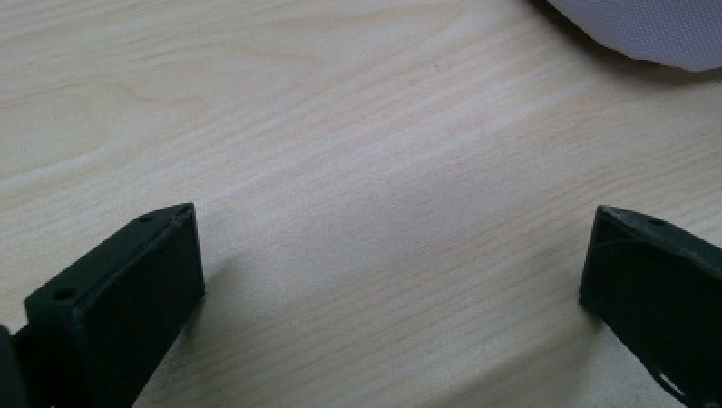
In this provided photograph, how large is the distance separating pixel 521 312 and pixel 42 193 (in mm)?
137

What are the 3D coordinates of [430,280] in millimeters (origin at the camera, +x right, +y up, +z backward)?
(18, -20, -103)

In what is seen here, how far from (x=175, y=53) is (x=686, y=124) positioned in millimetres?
170

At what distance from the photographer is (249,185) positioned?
114mm

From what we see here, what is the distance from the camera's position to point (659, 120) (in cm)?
12.5

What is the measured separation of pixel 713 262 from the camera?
2.42 inches

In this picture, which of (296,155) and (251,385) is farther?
(296,155)

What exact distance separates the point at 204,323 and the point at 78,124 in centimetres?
7.8

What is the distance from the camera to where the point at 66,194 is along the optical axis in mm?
112

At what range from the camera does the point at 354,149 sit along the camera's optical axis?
11.9 centimetres

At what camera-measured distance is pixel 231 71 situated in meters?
0.131

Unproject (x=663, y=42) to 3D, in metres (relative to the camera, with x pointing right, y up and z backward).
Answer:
(0.096, 0.051, -0.125)

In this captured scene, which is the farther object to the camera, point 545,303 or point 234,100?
point 234,100

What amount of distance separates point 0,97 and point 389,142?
0.128 meters

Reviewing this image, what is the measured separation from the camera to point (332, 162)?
0.117 meters

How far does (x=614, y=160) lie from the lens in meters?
0.118

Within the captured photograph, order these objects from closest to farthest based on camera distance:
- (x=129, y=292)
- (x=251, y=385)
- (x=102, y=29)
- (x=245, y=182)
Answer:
1. (x=129, y=292)
2. (x=251, y=385)
3. (x=245, y=182)
4. (x=102, y=29)

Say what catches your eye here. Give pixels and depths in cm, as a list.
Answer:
- case [643,17]: 12.7 cm
